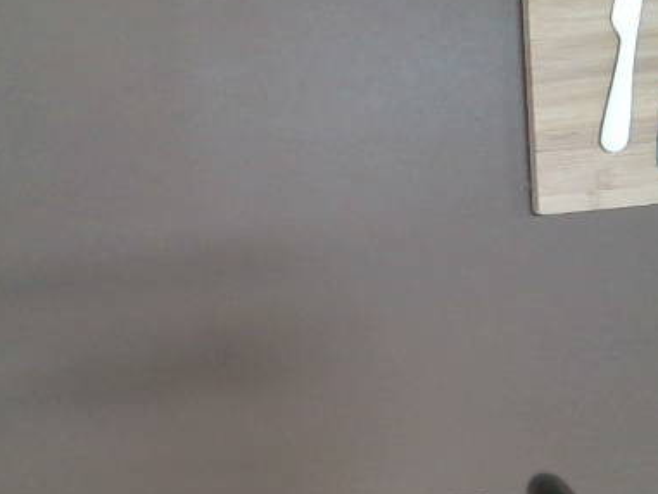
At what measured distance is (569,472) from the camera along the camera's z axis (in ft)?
2.11

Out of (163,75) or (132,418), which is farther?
(132,418)

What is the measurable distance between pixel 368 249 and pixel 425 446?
198 millimetres

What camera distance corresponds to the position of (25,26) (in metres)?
0.58

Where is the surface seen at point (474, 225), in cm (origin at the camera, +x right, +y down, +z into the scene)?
(13.0, -1.9, 60.9)

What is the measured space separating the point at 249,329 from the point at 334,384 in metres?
0.10

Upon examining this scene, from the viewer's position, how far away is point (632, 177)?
1.945 ft

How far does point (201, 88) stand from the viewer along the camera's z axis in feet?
1.93

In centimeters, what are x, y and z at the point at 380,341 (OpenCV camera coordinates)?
(4.7, 8.8, 62.2)

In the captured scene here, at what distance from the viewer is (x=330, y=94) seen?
0.59 meters

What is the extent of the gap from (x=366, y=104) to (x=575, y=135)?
0.18 m

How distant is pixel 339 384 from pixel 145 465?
204 mm

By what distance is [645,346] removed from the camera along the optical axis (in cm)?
62.8

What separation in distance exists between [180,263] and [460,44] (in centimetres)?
31.4

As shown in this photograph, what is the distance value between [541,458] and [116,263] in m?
0.44

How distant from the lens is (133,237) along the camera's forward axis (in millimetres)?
603

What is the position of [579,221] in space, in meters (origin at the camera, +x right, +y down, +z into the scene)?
(0.224, -0.022, 0.611)

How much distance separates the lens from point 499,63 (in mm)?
591

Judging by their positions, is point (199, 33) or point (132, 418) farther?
point (132, 418)

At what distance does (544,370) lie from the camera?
2.063 feet
